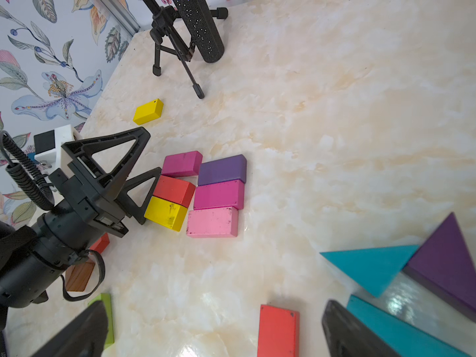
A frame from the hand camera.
Tell me whether the skewed magenta brick @ column 183, row 164 or the purple triangle is closer to the end effector's fingertips. Answer: It's the purple triangle that's closer.
Tell me whether the red block @ column 277, row 350 or the purple rectangular brick @ column 224, row 169 is closer to the end effector's fingertips. Answer: It's the red block that's closer.
